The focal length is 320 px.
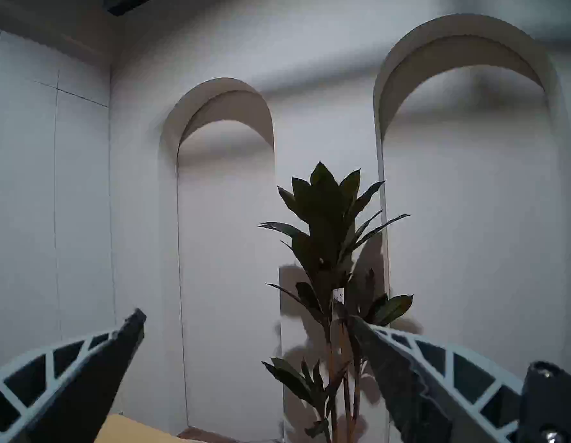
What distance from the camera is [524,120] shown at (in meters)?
1.331

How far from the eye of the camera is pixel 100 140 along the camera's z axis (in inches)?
76.39

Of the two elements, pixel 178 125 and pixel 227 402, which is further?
pixel 178 125

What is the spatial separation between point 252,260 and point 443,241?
0.998m

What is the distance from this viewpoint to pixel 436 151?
148.4 centimetres

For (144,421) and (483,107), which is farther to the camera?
(144,421)

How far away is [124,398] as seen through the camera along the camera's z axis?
192.9cm

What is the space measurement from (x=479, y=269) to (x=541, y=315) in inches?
13.57

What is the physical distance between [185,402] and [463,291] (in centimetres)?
181.9

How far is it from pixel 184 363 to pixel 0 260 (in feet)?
4.148

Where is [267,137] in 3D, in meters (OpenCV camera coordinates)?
(-0.096, -0.483, 1.808)

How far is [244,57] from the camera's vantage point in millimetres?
1685

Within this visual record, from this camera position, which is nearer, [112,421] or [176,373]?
[112,421]

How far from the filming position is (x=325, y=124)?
1493 millimetres

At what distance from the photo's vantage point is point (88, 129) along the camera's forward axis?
1.852 metres

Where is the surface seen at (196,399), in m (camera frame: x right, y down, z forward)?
(-0.576, 1.179, 1.915)

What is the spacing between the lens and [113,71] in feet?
6.764
